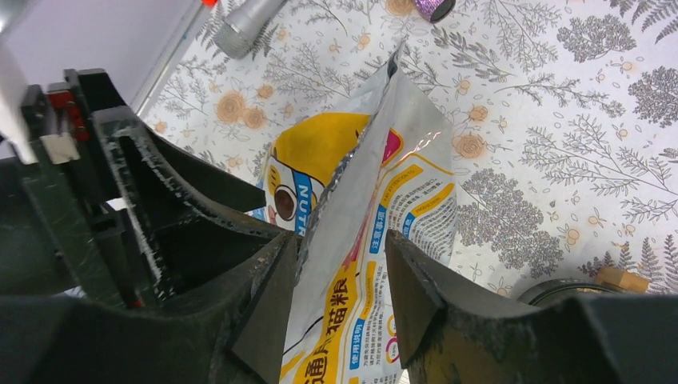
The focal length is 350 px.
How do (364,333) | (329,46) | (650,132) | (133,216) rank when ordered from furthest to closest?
(329,46), (650,132), (364,333), (133,216)

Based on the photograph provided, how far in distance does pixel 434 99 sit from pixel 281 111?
19.8 centimetres

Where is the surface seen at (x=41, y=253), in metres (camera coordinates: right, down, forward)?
(-0.106, 0.020, 0.120)

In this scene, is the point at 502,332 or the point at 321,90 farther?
the point at 321,90

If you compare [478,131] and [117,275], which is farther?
[478,131]

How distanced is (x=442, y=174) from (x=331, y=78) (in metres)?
0.274

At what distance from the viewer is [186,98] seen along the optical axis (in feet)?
1.646

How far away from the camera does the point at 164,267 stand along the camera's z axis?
11.2cm

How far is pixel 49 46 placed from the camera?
44.6 cm

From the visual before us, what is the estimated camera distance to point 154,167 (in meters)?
0.102

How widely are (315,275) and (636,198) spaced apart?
364 millimetres

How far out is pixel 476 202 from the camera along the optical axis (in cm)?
39.0

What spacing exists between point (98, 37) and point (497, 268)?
612mm

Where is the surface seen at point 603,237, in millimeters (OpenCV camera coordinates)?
(272, 43, 356)

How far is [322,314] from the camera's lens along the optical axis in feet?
0.630

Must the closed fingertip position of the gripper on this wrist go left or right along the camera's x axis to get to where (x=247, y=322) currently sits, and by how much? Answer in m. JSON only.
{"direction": "left", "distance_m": 0.020}

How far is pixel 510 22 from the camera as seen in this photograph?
0.399m

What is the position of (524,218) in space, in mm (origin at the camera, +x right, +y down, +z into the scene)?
(199, 24, 376)

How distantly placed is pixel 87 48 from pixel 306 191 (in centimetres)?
46.9

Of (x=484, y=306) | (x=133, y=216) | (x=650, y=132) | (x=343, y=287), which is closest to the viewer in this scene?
(x=484, y=306)

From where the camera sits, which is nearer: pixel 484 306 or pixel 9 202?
pixel 484 306

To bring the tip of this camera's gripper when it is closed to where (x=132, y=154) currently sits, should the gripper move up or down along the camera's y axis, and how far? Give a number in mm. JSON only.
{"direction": "up", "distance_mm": 31}

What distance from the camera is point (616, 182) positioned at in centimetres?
35.7

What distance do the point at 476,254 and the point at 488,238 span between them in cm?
2.2

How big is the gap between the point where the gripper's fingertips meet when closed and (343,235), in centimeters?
2.8

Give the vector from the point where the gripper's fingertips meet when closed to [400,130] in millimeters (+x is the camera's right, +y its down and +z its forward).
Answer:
(35, -56, 52)

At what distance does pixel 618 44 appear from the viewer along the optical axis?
1.210 ft
